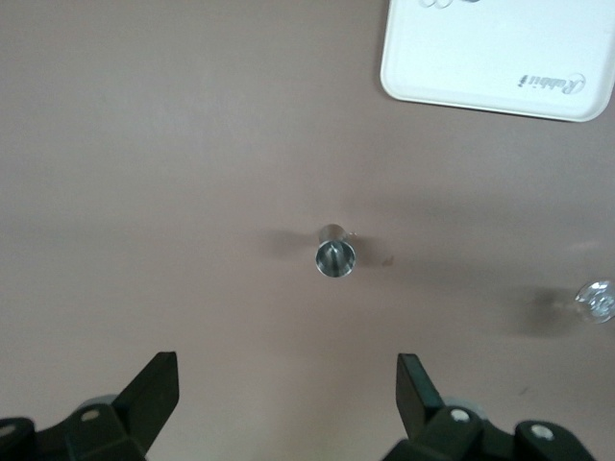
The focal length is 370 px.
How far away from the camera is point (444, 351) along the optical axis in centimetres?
58.9

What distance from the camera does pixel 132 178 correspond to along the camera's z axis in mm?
542

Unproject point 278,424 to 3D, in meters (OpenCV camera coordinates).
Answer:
(-0.055, 0.321, 0.624)

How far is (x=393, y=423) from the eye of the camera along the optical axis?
2.027ft

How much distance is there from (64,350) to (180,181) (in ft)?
1.14

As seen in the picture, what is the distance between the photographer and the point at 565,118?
1.664ft

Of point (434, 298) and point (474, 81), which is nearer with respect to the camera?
point (474, 81)

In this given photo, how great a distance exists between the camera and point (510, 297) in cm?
56.7

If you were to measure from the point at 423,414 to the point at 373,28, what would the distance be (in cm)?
50.5

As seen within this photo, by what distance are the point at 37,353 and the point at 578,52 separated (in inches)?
36.35

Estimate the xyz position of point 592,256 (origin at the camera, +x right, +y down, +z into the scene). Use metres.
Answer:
(0.421, 0.033, 0.551)

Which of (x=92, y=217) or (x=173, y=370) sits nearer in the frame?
(x=173, y=370)

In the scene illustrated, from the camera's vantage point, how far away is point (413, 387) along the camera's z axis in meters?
0.12

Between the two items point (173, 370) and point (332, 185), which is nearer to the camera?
point (173, 370)

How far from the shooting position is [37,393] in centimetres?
62.2

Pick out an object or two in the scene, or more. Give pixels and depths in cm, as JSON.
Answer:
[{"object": "jigger", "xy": [334, 254], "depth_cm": 44.3}]

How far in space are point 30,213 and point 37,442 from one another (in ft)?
1.91

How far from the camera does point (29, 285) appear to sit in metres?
0.58
